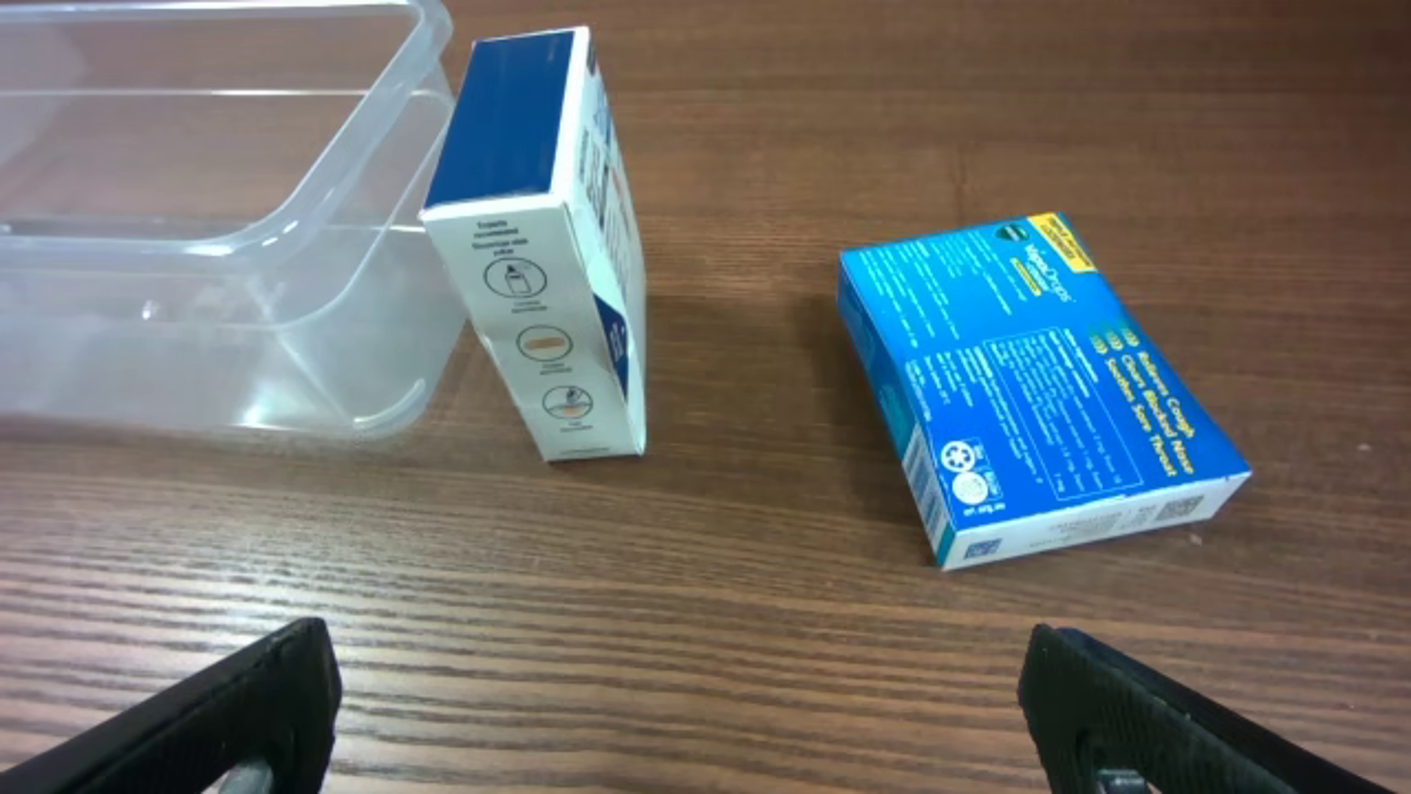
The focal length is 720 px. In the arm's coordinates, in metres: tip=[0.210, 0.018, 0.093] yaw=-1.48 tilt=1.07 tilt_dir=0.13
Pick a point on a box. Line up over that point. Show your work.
Box: at (1065, 451)
Going straight down, the gripper lands at: (729, 786)
Gap right in the image ≈ 0.094 m
Gap up in the image ≈ 0.077 m
Image right, in the arm's axes = (cos(yaw), sin(yaw)) = (cos(-1.48), sin(-1.48)) = (0.091, -0.996)
Image up, in the arm's axes = (-sin(yaw), cos(yaw)) = (0.996, 0.091)
Move = gap right · image right + gap up · image up = 0.094 · (0.091, -0.996) + 0.077 · (0.996, 0.091) = (0.085, -0.087) m
Target = tip + move = (0.210, 0.018) + (0.085, -0.087) = (0.295, -0.069) m
Distance to move = √(0.085² + (-0.087)²) = 0.122 m
Lined up before moving (within 0.02 m)? 0.122 ≥ 0.02, so no
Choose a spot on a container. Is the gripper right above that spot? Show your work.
Container: at (228, 296)
Going straight down, the gripper lands at: (729, 786)
Gap right in the image ≈ -0.128 m
Gap up in the image ≈ 0.104 m
Image right, in the arm's axes = (cos(yaw), sin(yaw)) = (cos(-1.48), sin(-1.48)) = (0.091, -0.996)
Image up, in the arm's axes = (-sin(yaw), cos(yaw)) = (0.996, 0.091)
Move = gap right · image right + gap up · image up = -0.128 · (0.091, -0.996) + 0.104 · (0.996, 0.091) = (0.092, 0.137) m
Target = tip + move = (0.210, 0.018) + (0.092, 0.137) = (0.302, 0.155) m
Distance to move = √(0.092² + 0.137²) = 0.165 m
Lined up (within 0.02 m)? 0.165 ≥ 0.02, so no
